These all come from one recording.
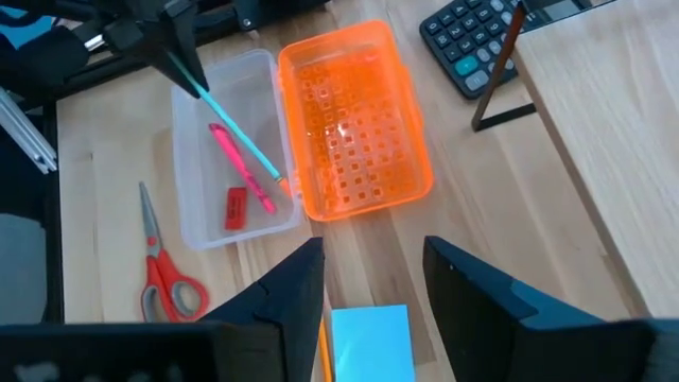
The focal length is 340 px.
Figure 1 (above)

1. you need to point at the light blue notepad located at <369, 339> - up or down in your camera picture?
down
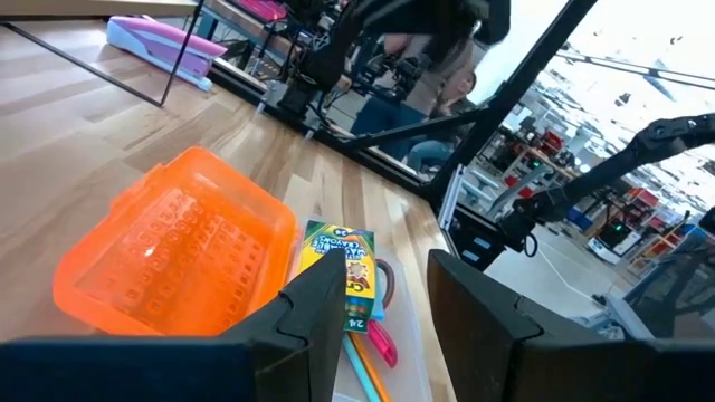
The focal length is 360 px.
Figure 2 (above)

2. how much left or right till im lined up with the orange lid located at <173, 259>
169 millimetres left
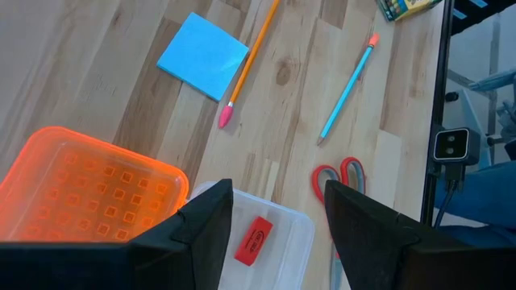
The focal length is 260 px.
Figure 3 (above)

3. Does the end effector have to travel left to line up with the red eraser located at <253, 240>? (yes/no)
yes
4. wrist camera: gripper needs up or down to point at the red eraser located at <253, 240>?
down
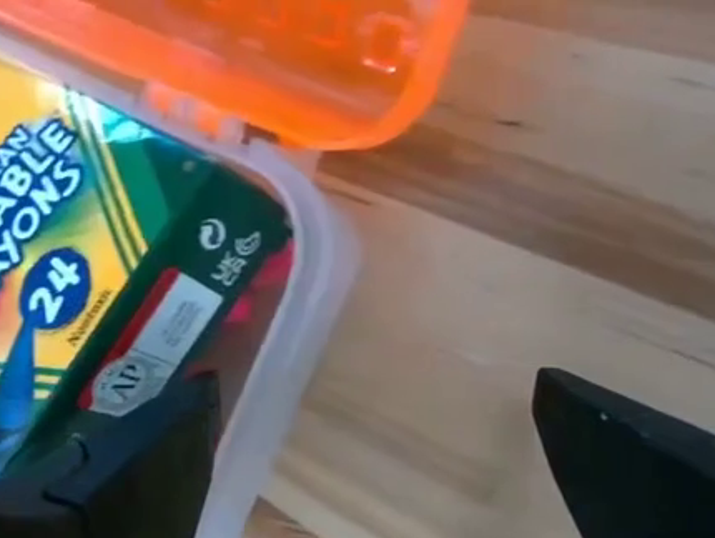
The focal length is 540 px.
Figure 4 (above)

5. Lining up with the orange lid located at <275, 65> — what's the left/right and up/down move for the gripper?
25 millimetres left, 63 millimetres up
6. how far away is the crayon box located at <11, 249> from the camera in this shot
105 millimetres
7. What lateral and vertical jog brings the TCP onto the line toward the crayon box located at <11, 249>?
74 millimetres left, 28 millimetres up
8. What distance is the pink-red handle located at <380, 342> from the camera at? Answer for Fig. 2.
346 millimetres
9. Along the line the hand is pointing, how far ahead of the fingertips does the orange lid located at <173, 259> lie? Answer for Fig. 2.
174 millimetres
